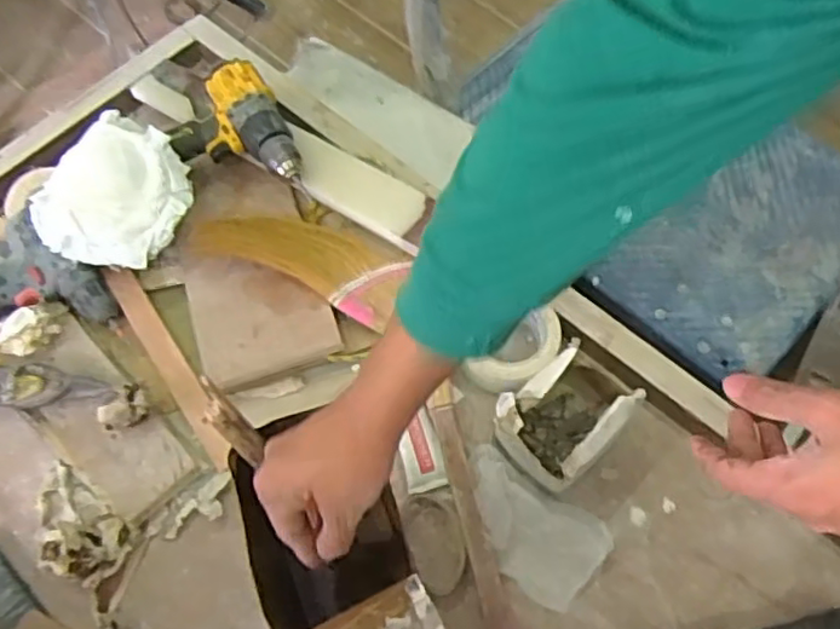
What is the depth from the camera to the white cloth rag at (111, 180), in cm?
80.4
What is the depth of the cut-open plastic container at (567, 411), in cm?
77.7
